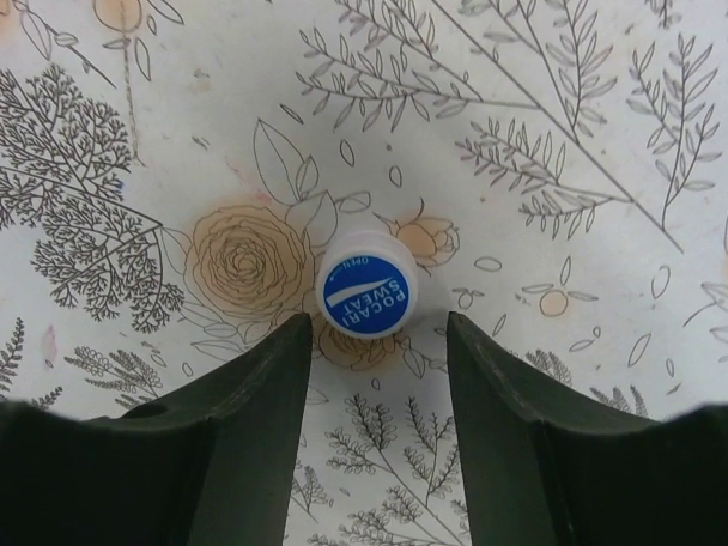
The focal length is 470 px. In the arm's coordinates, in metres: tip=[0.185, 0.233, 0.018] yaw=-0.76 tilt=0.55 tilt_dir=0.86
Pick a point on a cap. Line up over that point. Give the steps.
Cap: pixel (368, 271)
Spot straight below the gripper: (379, 324)
Error right in the picture ~ -0.003 m
Error up in the picture ~ 0.022 m
Picture right, in the arm's axes = (cos(yaw), sin(yaw)) = (cos(-0.76), sin(-0.76)) = (0.725, -0.689)
Picture up, in the arm's axes = (-sin(yaw), cos(yaw)) = (0.689, 0.725)
Move = error right * picture right + error up * picture up = -0.003 * (0.725, -0.689) + 0.022 * (0.689, 0.725) = (0.013, 0.018) m
Goal = tip + move = (0.185, 0.233) + (0.013, 0.018) = (0.198, 0.251) m
Distance to move = sqrt(0.013**2 + 0.018**2) = 0.022 m
Lined up before moving (within 0.02 m)? 0.022 >= 0.02, so no
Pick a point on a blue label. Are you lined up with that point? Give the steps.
Blue label: pixel (365, 295)
Spot straight below the gripper: (379, 324)
Error right in the picture ~ -0.003 m
Error up in the picture ~ 0.015 m
Picture right, in the arm's axes = (cos(yaw), sin(yaw)) = (cos(-0.76), sin(-0.76)) = (0.725, -0.689)
Picture up, in the arm's axes = (-sin(yaw), cos(yaw)) = (0.689, 0.725)
Move = error right * picture right + error up * picture up = -0.003 * (0.725, -0.689) + 0.015 * (0.689, 0.725) = (0.008, 0.013) m
Goal = tip + move = (0.185, 0.233) + (0.008, 0.013) = (0.193, 0.246) m
Distance to move = sqrt(0.008**2 + 0.013**2) = 0.015 m
Lined up (within 0.02 m)? 0.015 < 0.02, so yes
